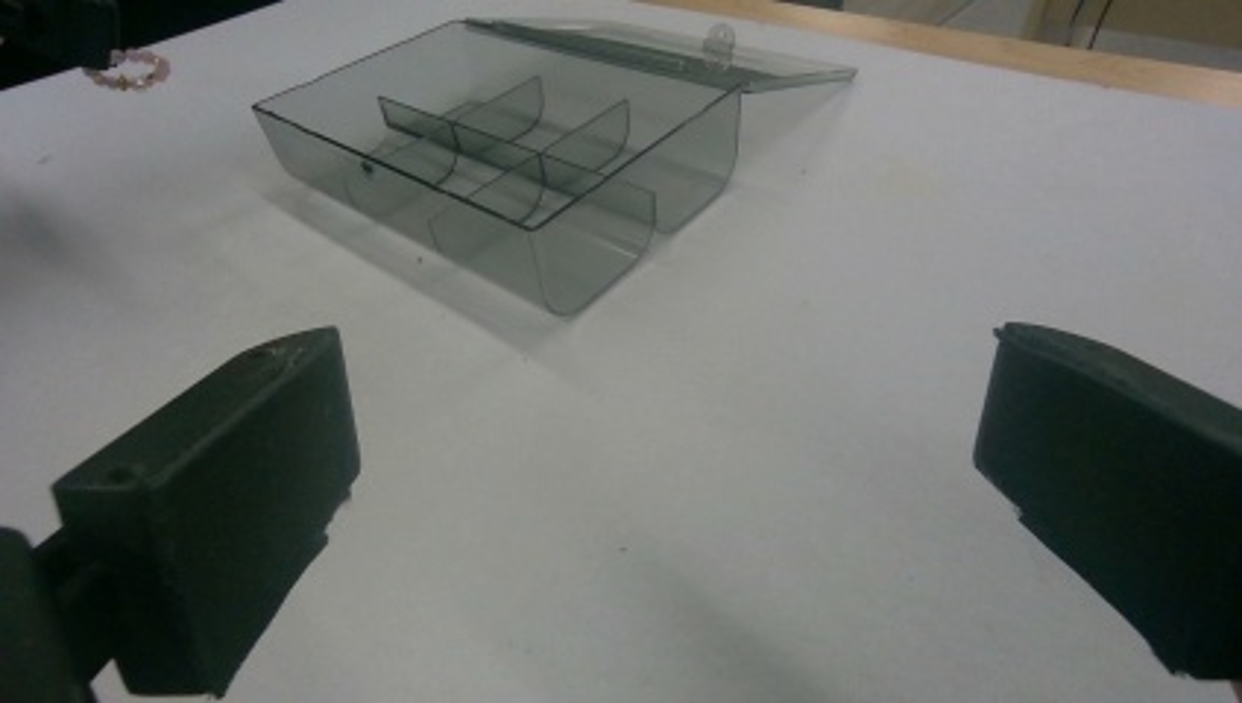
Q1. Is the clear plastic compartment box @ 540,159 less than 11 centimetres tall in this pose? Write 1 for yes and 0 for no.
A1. 1

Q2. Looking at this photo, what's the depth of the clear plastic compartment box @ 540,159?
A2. The clear plastic compartment box @ 540,159 has a depth from the camera of 27.1 centimetres.

